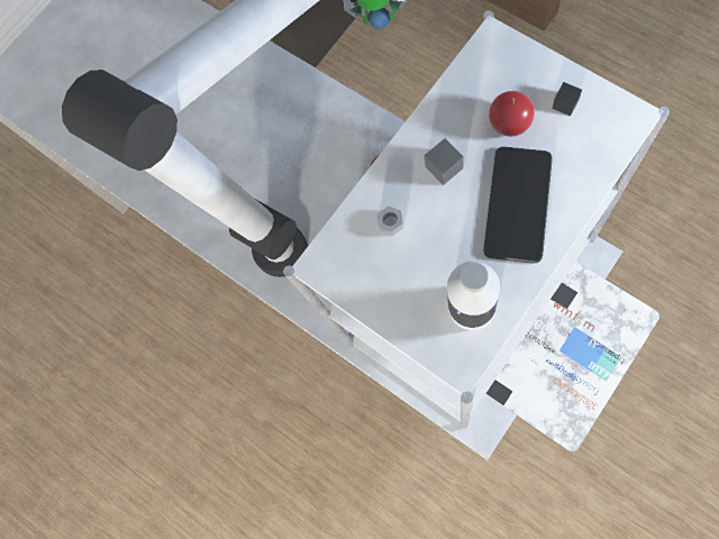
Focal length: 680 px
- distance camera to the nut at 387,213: 35 inches
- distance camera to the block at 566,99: 35 inches
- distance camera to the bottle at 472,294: 29 inches
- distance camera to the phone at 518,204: 35 inches
